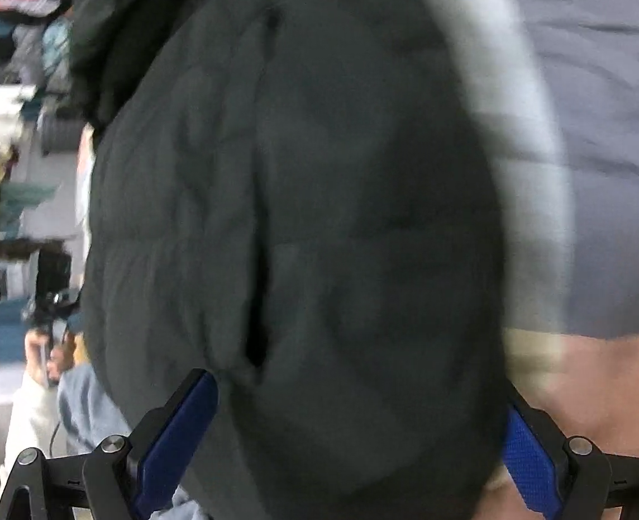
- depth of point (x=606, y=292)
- 8.1 centimetres
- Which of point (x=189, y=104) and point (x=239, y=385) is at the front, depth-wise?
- point (x=239, y=385)
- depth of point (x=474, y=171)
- 9.3 centimetres
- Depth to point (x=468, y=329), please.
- 8.7 centimetres
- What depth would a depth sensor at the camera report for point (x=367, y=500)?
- 9.0 centimetres
